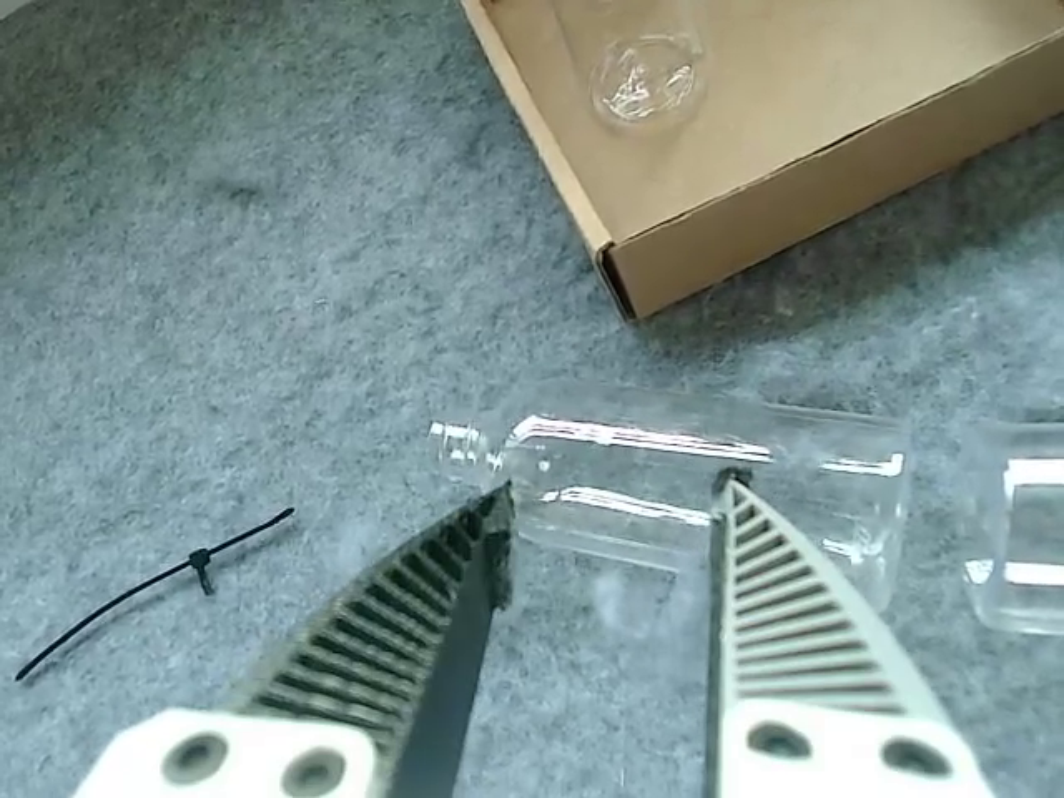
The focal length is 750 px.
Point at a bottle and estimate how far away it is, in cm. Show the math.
Pixel: (610, 469)
Opposite edges: (429, 432), (903, 517)
Apparent span = √((903 − 429)² + (517 − 432)²) = 482 px
Real span ≈ 12.7 cm
Depth = focal length × real span / apparent span = 750 × 12.7 / 482 = 19.8 cm
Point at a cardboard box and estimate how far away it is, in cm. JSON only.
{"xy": [840, 100], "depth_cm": 21.5}
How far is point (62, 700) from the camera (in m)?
0.23
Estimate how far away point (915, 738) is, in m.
0.07
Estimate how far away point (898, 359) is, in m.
0.19
